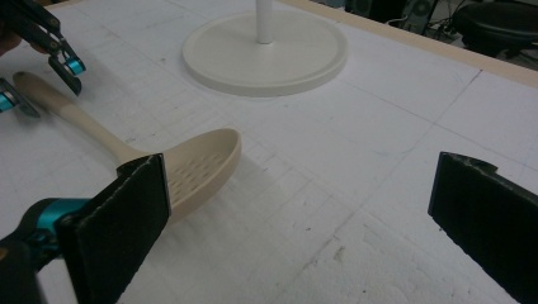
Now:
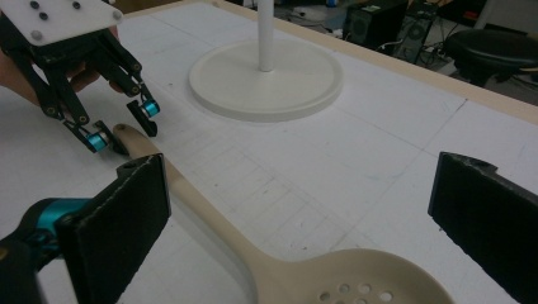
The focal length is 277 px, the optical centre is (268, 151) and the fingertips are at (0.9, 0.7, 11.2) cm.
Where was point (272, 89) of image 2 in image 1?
[271, 62]
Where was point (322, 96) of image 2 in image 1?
[326, 69]
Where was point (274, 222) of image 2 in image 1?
[275, 201]
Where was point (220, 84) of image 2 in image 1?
[215, 57]
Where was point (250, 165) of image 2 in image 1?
[248, 142]
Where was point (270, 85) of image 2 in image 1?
[270, 58]
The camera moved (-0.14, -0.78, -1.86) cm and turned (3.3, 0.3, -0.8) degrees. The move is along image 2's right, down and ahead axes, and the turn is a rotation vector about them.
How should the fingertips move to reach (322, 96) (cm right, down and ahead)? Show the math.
Same point in image 1: (326, 69)
Lens distortion: small
Corrected for the turn = (326, 69) rotated by (-3.3, -0.3, 0.8) degrees = (325, 87)
Disparity in y = 87 - 96 = -9 px, too small to triangulate
Estimated depth ≈ 32.4 cm
Right of the camera = (x - centre x) * depth / focal length = (322 - 268) * 32.4 / 277 = 6.3 cm
Down from the camera = (y - centre y) * depth / focal length = (96 - 151) * 32.4 / 277 = -6.4 cm
From the fingertips = (right, down, depth) - fingertips = (6.3, -6.4, 32.4) - (0.9, 0.7, 11.2) = (5.4, -7.1, 21.2) cm
Between the fingers? no
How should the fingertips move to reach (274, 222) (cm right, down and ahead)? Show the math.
Same point in image 1: (275, 201)
Lens distortion: small
Corrected for the turn = (275, 201) rotated by (-3.3, -0.3, 0.8) degrees = (273, 218)
Disparity in y = 218 - 222 = -4 px, too small to triangulate
Estimated depth ≈ 21.5 cm
Right of the camera = (x - centre x) * depth / focal length = (274 - 268) * 21.5 / 277 = 0.5 cm
Down from the camera = (y - centre y) * depth / focal length = (222 - 151) * 21.5 / 277 = 5.5 cm
From the fingertips = (right, down, depth) - fingertips = (0.5, 5.5, 21.5) - (0.9, 0.7, 11.2) = (-0.4, 4.8, 10.3) cm
Between the fingers? no
